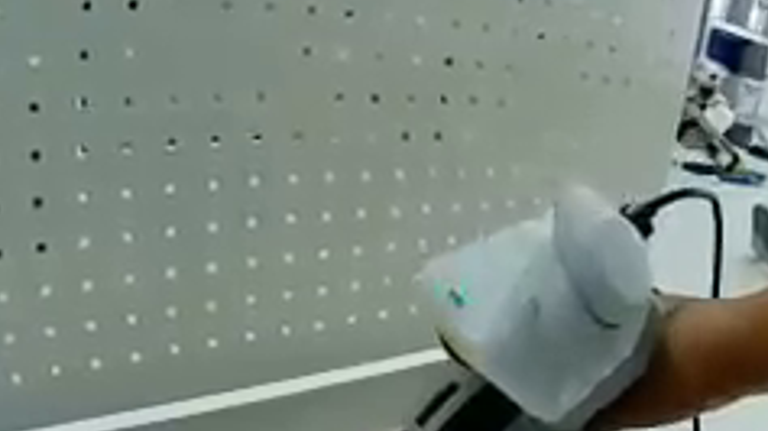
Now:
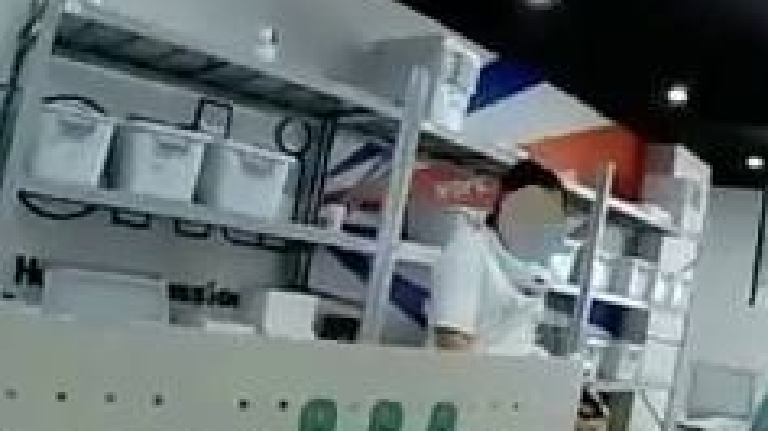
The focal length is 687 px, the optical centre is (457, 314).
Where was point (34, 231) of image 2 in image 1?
out of view
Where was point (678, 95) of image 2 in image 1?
out of view
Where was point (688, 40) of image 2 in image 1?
out of view
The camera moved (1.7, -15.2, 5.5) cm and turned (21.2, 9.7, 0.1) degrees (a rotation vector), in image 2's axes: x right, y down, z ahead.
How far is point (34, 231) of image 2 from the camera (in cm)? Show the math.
Match in image 1: out of view, so can't triangulate
Depth by eye ≈ 223.4 cm
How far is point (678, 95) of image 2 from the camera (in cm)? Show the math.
Match in image 1: out of view, so can't triangulate
Depth by eye ≈ 478.1 cm
